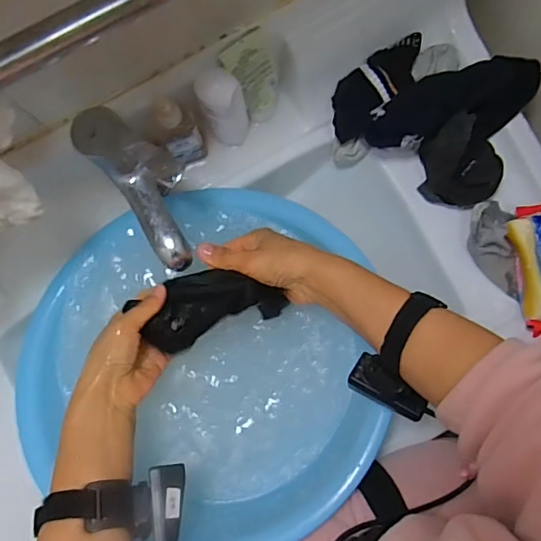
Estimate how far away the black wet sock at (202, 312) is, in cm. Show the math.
Endpoints: (143, 339), (282, 289)
True size ≈ 14.1 cm
Size in the image = √((282 − 143)² + (339 − 289)²) = 148 px
Focal length ≈ 490 px
Distance from the camera = focal length × true size ÷ size in the image = 490 × 14.1 ÷ 148 = 46.7 cm
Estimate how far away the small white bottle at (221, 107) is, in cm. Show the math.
Endpoints: (210, 69), (238, 145)
True size ≈ 8.1 cm
Size in the image = √((238 − 210)² + (145 − 69)²) = 81 px
Distance from the camera = focal length × true size ÷ size in the image = 490 × 8.1 ÷ 81 = 49.0 cm
